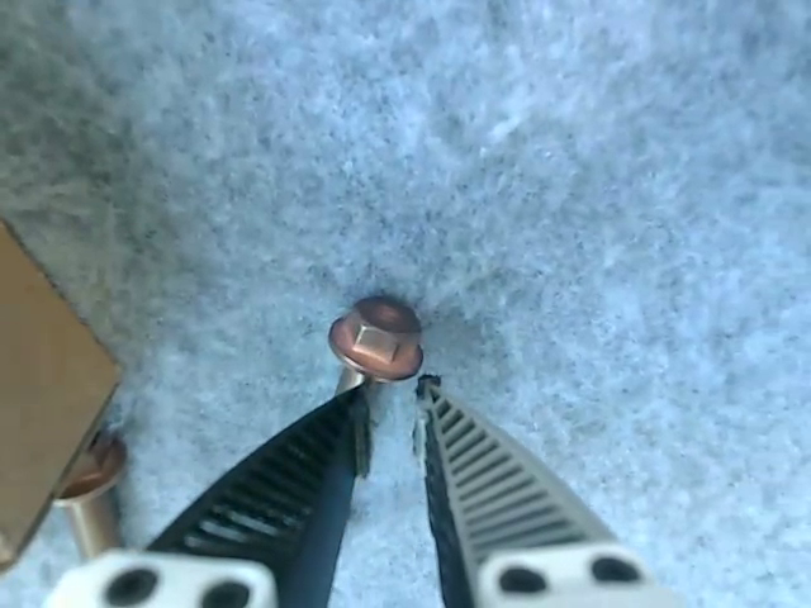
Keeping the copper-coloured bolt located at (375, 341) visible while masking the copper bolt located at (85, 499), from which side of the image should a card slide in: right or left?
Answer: Left
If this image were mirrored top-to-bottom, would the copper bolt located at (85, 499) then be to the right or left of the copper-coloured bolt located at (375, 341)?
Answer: Left
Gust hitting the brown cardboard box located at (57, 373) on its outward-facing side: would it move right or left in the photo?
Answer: Right
